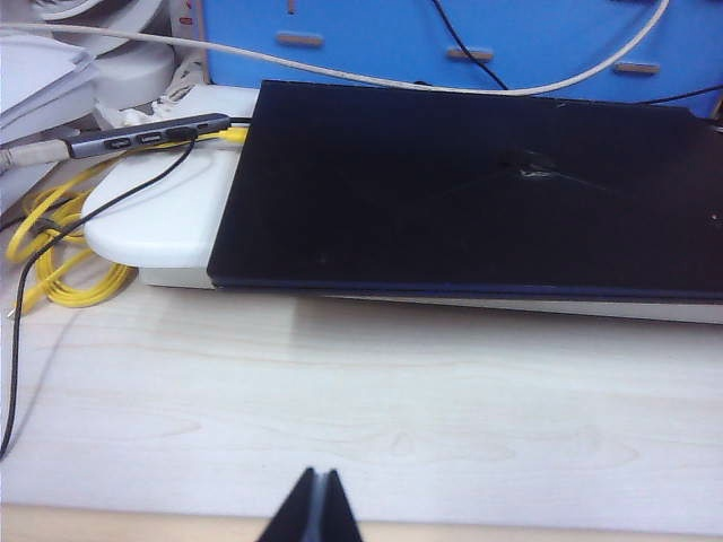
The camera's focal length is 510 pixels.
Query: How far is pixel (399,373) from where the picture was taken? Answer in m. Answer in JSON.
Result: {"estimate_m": 0.291}
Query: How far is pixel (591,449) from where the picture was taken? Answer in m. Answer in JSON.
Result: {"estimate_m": 0.261}
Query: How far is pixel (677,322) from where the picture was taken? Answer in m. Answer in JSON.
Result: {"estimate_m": 0.340}
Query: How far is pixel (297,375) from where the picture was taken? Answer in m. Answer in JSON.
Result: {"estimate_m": 0.285}
